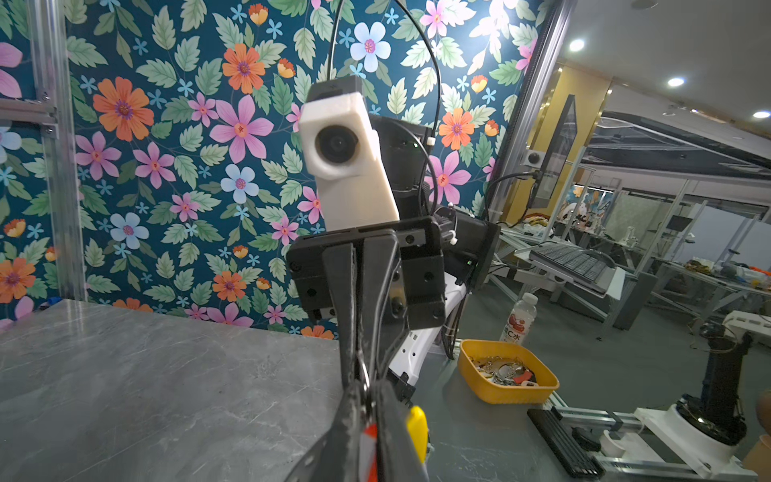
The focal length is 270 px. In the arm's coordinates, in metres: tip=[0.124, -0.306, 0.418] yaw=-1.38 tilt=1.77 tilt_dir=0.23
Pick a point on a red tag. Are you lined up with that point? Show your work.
Red tag: pixel (368, 444)
Where the gripper would land if lowered vertically: below the image
Error right in the image ~ -0.002 m
Error up in the image ~ -0.026 m (measured in the arm's xy plane; from this camera angle, the point appears above the landing spot)
Image right, in the arm's axes = (cos(yaw), sin(yaw)) = (cos(-1.38), sin(-1.38)) = (0.190, -0.982)
Image up, in the arm's axes = (-sin(yaw), cos(yaw)) = (0.982, 0.190)
Move = error right * image right + error up * image up = -0.002 * (0.190, -0.982) + (-0.026) * (0.982, 0.190) = (-0.026, -0.003) m
New position = tip + move = (0.124, -0.306) + (-0.026, -0.003) = (0.098, -0.309) m
Length of the move = sqrt((-0.026)**2 + (-0.003)**2) = 0.026 m
Lined up (within 0.02 m)? 0.026 >= 0.02, so no
